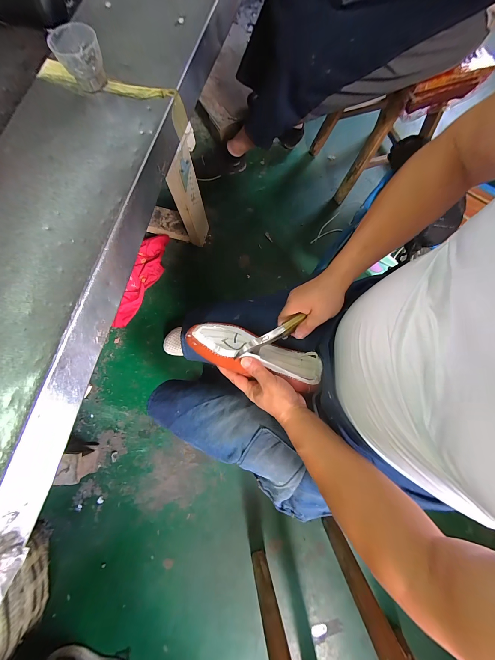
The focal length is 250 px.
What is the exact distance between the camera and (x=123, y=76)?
0.408 m

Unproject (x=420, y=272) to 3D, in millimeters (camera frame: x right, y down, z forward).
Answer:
(197, -65, 284)

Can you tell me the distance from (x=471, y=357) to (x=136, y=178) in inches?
17.11

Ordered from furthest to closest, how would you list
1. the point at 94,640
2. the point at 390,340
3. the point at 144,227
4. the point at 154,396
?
the point at 94,640 > the point at 154,396 > the point at 144,227 > the point at 390,340

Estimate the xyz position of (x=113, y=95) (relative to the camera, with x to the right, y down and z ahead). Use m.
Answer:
(-0.207, -0.363, 0.386)

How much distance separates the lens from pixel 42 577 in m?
0.836

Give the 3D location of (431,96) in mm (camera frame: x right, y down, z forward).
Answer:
(541, -685, 732)

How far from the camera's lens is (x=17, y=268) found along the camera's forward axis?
332 mm

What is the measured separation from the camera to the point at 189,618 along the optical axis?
2.767 feet

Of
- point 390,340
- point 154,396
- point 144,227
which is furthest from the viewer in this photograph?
point 154,396

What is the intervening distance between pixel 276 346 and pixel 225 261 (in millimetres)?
707

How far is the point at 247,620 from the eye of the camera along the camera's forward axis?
0.836m

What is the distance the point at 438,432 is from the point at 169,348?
879mm

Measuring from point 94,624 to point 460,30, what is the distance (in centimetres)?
202.3

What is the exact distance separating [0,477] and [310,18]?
1174 mm

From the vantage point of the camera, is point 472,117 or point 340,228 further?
point 340,228

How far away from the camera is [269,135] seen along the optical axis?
878mm

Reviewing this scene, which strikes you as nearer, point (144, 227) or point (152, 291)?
point (144, 227)

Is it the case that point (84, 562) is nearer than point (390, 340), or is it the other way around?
point (390, 340)

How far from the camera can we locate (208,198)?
1.124 m

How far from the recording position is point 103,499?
0.909m

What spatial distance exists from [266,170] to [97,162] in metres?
1.001

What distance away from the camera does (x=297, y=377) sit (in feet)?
1.336
